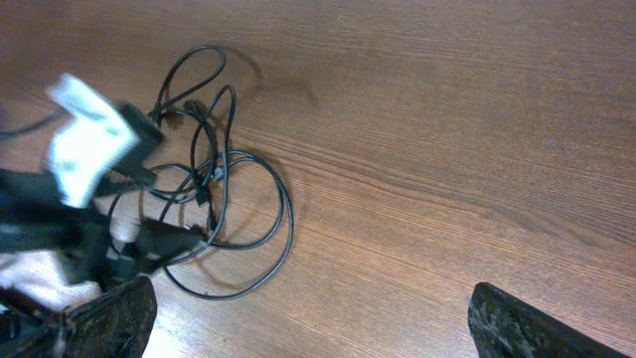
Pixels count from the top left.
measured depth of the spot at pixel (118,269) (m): 0.239
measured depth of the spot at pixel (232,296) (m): 0.406
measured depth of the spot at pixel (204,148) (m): 0.472
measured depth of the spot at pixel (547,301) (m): 0.311
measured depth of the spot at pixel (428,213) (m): 0.361
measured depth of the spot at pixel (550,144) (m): 0.341
